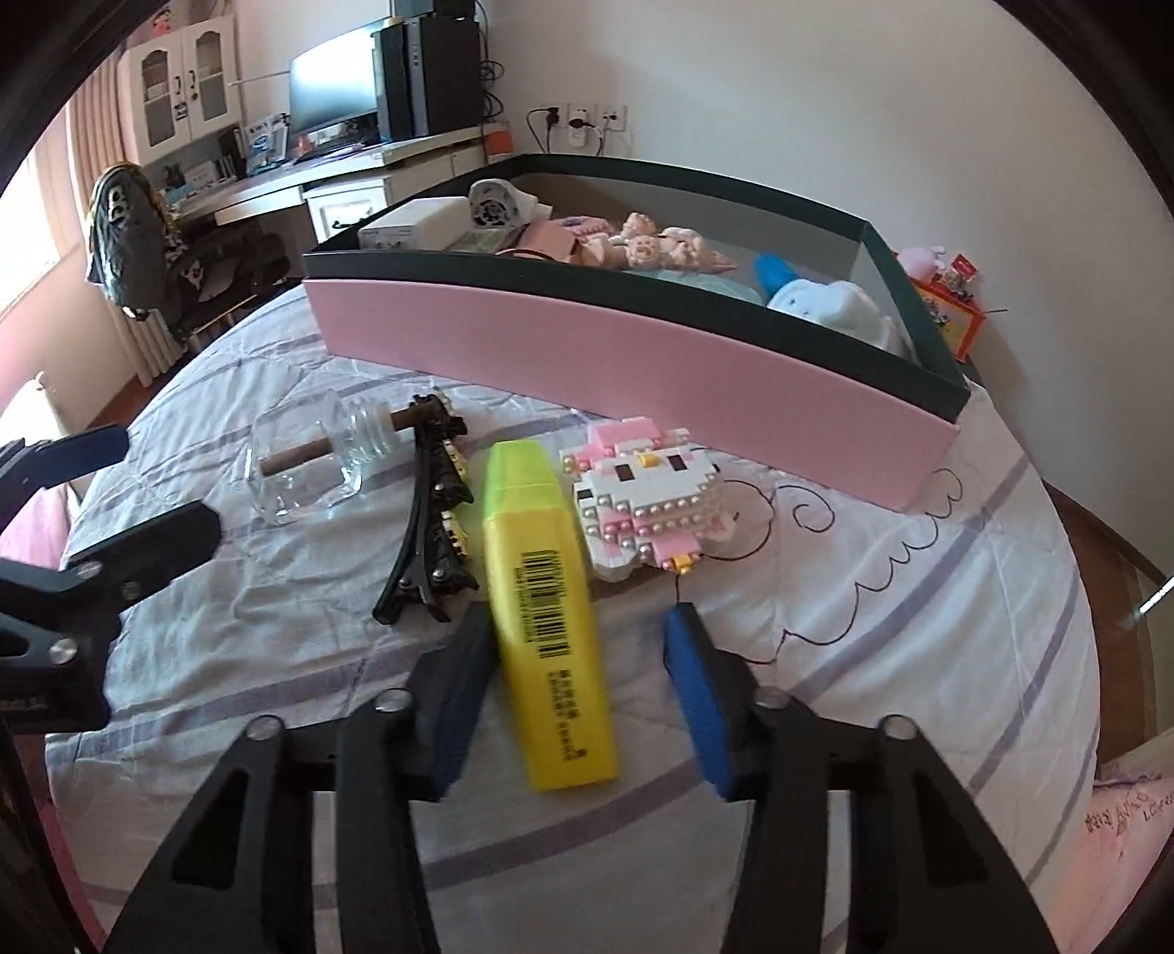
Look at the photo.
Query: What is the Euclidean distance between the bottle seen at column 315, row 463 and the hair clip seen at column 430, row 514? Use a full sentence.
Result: Measured point to point, the bottle and the hair clip are 56mm apart.
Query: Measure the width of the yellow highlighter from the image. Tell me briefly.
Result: Edge to edge, the yellow highlighter spans 25mm.
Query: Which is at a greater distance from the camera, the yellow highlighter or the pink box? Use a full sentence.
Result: When the yellow highlighter and the pink box are compared by camera distance, the farther is the pink box.
